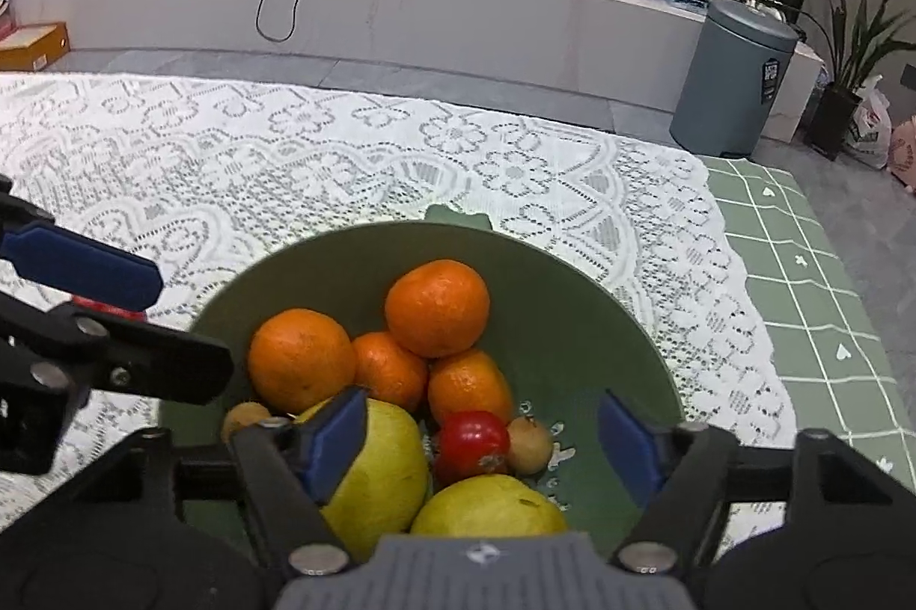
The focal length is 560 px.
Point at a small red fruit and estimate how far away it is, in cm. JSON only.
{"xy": [471, 446], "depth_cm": 21.3}
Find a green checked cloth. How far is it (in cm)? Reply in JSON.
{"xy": [816, 285], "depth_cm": 40.2}
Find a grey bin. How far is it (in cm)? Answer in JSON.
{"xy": [733, 76], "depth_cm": 123.8}
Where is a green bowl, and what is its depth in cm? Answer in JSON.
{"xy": [569, 300], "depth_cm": 25.5}
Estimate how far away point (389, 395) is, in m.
0.25
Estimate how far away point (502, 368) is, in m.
0.28
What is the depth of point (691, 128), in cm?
140.5
